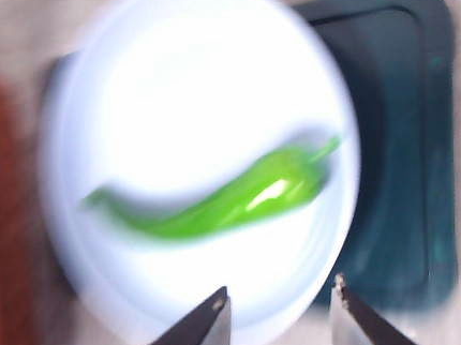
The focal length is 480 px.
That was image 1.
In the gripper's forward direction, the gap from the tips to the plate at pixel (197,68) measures 0.176 m.
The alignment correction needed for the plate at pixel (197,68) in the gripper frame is 0.048 m left and 0.045 m up.
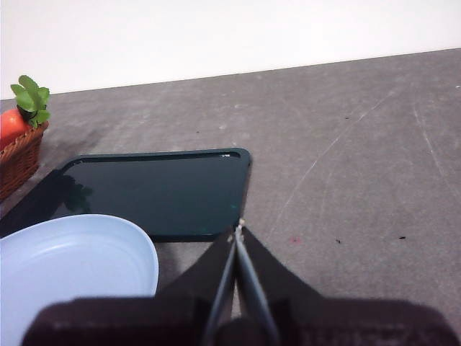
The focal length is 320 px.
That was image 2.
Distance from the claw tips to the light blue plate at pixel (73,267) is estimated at 0.239 m.
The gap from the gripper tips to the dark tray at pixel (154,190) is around 0.273 m.
